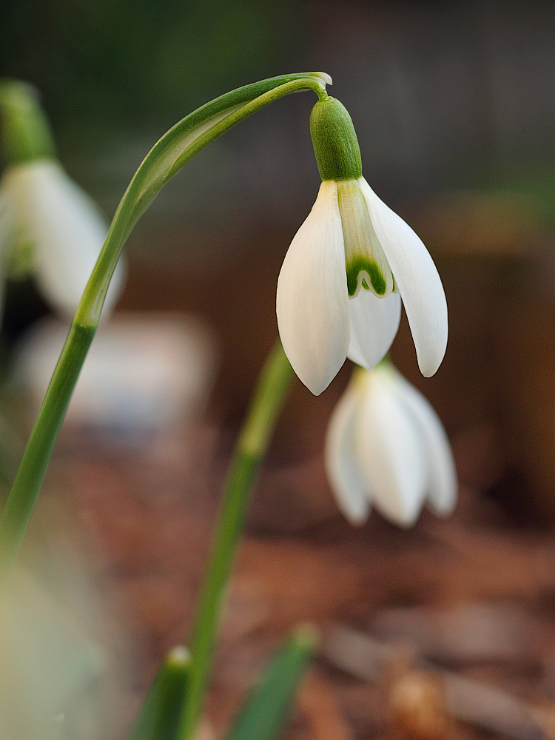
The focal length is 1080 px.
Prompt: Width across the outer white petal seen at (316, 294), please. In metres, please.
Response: 0.007 metres.

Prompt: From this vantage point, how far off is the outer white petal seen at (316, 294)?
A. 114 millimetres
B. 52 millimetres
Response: A

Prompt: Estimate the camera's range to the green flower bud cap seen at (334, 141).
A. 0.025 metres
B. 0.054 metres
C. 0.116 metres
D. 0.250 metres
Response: C

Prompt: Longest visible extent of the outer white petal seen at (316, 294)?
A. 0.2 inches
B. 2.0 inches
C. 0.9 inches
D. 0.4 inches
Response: C

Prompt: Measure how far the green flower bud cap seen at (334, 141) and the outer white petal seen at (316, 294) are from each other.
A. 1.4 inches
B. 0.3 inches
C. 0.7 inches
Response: C

